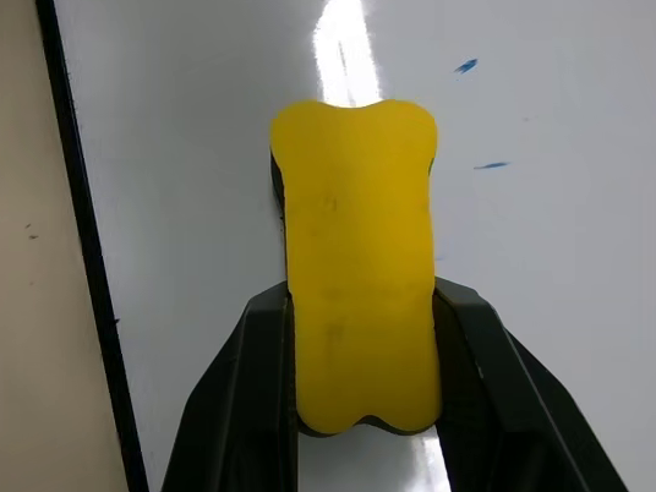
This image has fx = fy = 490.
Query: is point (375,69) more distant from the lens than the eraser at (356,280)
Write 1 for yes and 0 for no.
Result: 1
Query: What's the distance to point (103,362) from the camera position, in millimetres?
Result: 109 mm.
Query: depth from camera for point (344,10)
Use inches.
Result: 5.0 in.
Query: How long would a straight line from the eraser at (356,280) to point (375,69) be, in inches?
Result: 2.5 in.
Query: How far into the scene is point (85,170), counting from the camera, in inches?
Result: 4.5 in.
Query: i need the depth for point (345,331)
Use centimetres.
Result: 8.6 cm.
